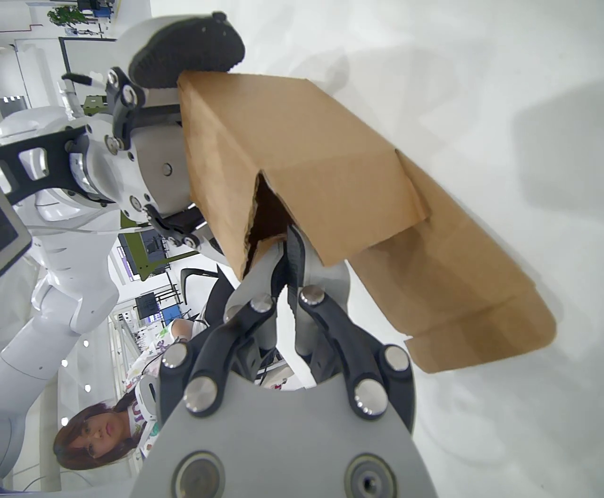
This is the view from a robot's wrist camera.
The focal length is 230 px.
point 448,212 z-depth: 10 centimeters.
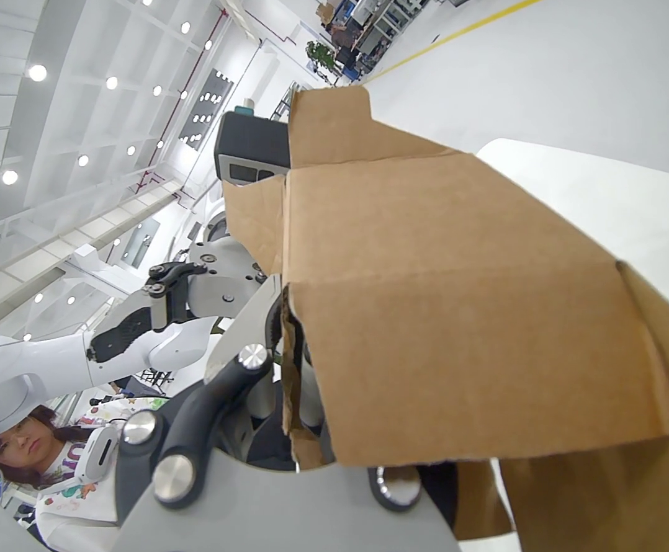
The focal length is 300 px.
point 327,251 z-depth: 8 centimeters.
